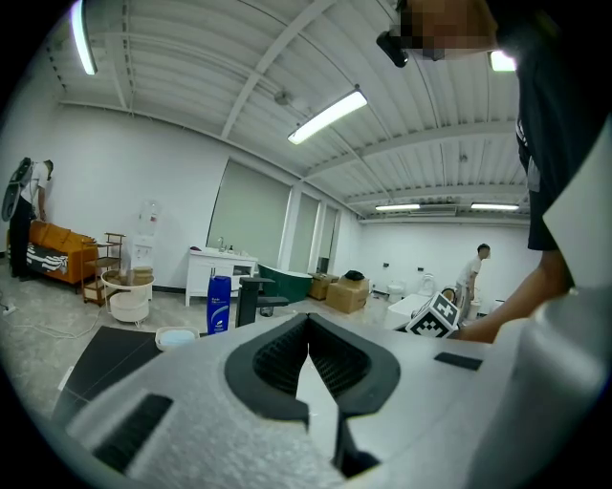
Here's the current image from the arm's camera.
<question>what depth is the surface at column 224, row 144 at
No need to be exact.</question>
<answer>It's about 230 centimetres away.</answer>
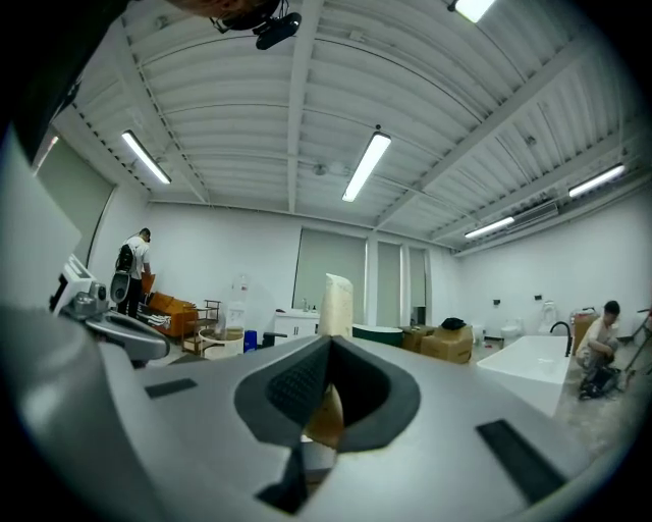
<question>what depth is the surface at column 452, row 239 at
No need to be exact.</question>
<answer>It's about 378 centimetres away.</answer>
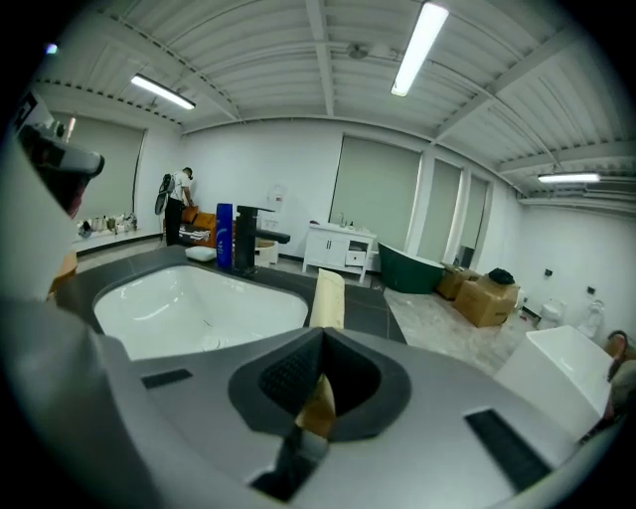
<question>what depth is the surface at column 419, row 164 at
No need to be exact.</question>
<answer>It's about 246 centimetres away.</answer>
